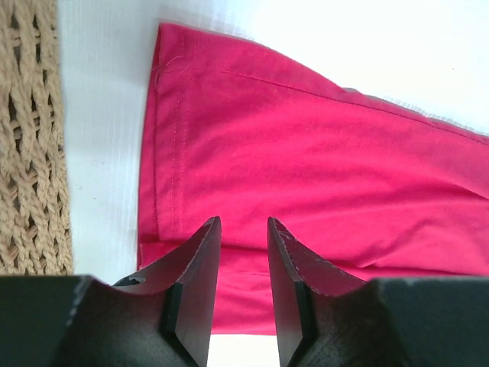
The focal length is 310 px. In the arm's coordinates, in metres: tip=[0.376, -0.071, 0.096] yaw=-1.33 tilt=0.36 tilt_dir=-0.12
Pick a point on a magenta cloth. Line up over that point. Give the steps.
Magenta cloth: pixel (379, 185)
Spot straight below the gripper: (229, 150)
Gap right in the image ≈ 0.118 m
Gap up in the image ≈ -0.036 m
Image right, in the arm's axes = (cos(yaw), sin(yaw)) = (cos(-1.33), sin(-1.33)) = (0.238, -0.971)
Image up, in the arm's axes = (-sin(yaw), cos(yaw)) = (0.971, 0.238)
Move = gap right · image right + gap up · image up = 0.118 · (0.238, -0.971) + (-0.036) · (0.971, 0.238) = (-0.007, -0.123) m
Target = tip + move = (0.376, -0.071) + (-0.007, -0.123) = (0.369, -0.194) m
Length of the move = √((-0.007)² + (-0.123)²) = 0.123 m
Lined up before the move (within 0.02 m)? 0.123 ≥ 0.02, so no
